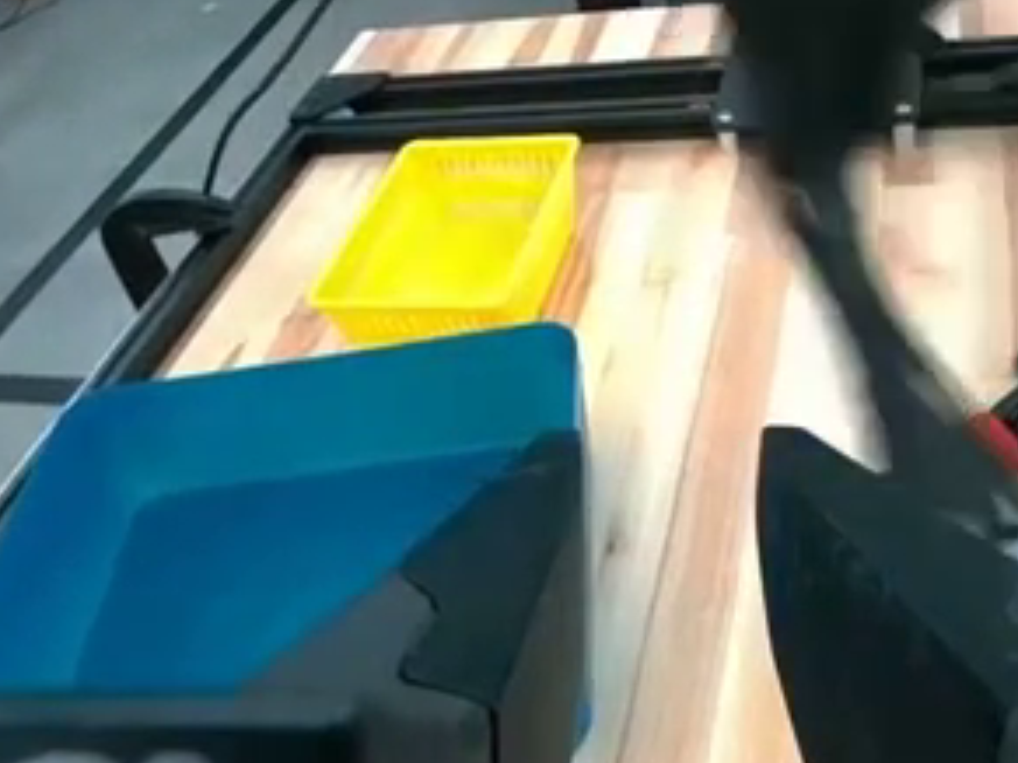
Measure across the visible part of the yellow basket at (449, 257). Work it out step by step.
Physical size ≈ 12.7 cm
Opposite edges: (348, 239), (568, 239)
Size in pixels = 568 - 348 = 220 px
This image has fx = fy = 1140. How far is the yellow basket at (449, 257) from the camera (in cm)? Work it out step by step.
Distance from the camera = focal length * physical size / size in pixels = 1140 * 12.7 / 220 = 65.8 cm
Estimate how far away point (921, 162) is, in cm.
67.7
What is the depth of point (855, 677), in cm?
8.0
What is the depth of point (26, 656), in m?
0.478
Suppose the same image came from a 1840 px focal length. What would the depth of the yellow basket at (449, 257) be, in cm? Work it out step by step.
Distance from the camera = focal length * physical size / size in pixels = 1840 * 12.7 / 220 = 106.2 cm
